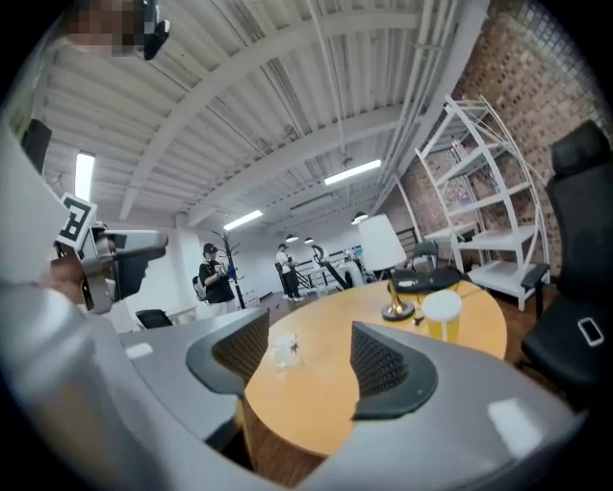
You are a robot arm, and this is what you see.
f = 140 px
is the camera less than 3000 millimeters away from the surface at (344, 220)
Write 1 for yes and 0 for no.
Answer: 0
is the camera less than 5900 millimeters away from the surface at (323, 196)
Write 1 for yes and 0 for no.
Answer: 1
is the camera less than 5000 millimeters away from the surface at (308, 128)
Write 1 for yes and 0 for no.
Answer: 1
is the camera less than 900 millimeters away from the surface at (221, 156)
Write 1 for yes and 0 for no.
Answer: 0
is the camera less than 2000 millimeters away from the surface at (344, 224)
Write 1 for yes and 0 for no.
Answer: 0
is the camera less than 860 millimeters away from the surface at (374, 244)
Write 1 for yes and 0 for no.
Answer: 1
